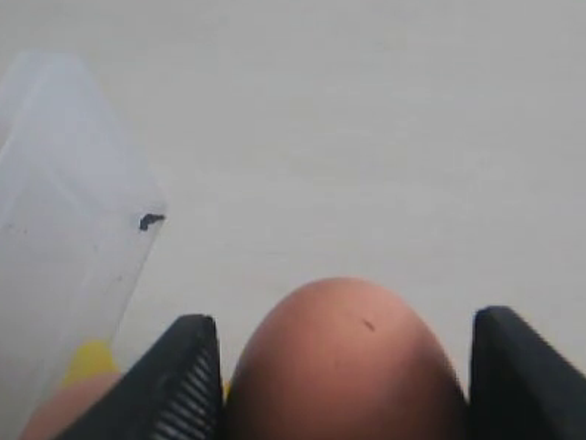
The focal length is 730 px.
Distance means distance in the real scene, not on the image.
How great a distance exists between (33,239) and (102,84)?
9.5 cm

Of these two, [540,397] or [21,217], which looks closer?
[540,397]

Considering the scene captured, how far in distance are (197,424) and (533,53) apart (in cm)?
20.2

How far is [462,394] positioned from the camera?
118mm

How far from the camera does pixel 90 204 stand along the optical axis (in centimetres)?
22.6

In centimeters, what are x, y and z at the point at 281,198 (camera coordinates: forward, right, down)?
(24.2, -0.4, -0.7)

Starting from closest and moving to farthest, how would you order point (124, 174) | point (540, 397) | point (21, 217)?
point (540, 397) < point (21, 217) < point (124, 174)

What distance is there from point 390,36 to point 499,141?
0.062 m

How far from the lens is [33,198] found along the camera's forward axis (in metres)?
0.197

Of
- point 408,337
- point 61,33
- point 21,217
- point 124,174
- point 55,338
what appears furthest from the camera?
point 61,33

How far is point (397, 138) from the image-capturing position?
0.810 feet

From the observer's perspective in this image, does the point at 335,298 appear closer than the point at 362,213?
Yes

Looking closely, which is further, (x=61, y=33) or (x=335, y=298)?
(x=61, y=33)

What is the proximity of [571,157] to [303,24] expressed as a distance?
0.373ft

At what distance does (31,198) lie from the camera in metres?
0.196

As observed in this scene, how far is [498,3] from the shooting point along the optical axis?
0.890 feet

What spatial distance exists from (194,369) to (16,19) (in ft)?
0.805

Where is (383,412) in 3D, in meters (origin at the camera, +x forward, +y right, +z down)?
(0.105, 0.013, 0.027)

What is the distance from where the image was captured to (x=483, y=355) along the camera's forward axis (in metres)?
0.110

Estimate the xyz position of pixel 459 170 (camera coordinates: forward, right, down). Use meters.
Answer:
(0.237, 0.055, -0.016)

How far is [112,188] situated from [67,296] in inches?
1.52

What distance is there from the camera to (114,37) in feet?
0.949

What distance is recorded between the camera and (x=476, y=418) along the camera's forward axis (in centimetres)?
11.6
